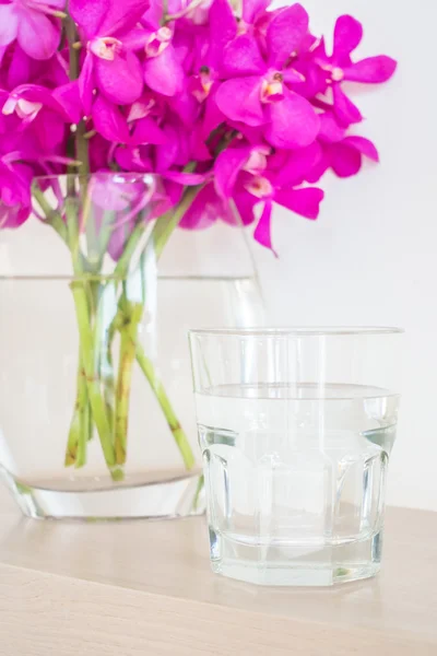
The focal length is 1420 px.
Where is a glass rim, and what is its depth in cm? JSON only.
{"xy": [297, 330], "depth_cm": 57.4}
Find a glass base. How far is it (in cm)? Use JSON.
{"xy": [295, 561], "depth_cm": 55.9}
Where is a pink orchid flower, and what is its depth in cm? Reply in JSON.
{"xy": [269, 83], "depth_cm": 64.3}
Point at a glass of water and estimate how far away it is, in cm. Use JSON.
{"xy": [295, 448], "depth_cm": 56.0}
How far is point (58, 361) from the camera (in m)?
0.668
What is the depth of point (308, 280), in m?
0.748
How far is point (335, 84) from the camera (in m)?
0.696
